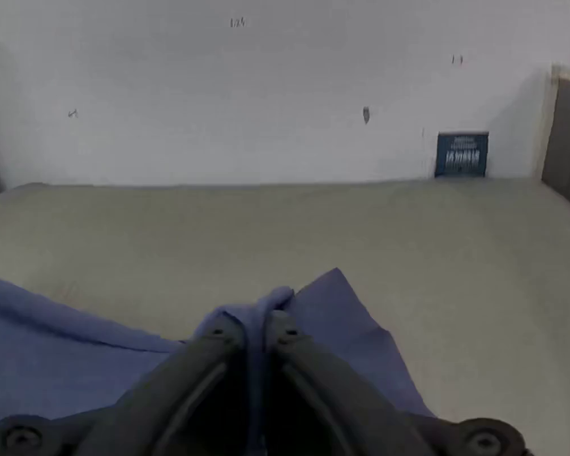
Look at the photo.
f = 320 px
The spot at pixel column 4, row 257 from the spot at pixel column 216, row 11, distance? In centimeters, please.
90.1 cm
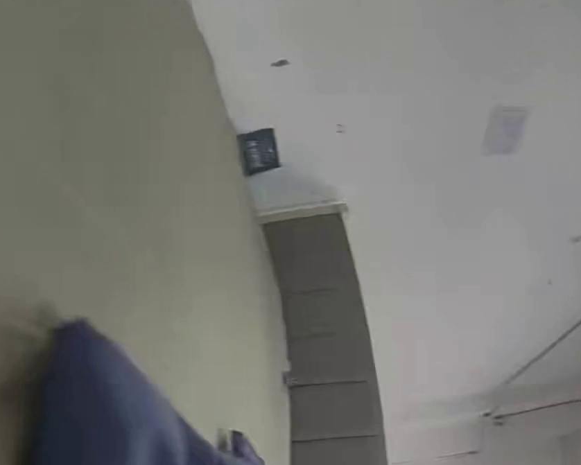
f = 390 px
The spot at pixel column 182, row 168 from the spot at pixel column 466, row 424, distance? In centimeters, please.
555.0 cm
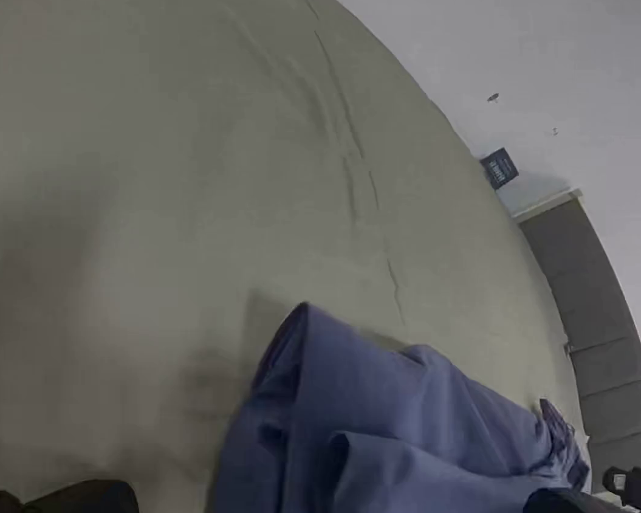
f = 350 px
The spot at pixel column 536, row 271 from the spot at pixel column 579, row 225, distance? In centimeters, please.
36.5 cm
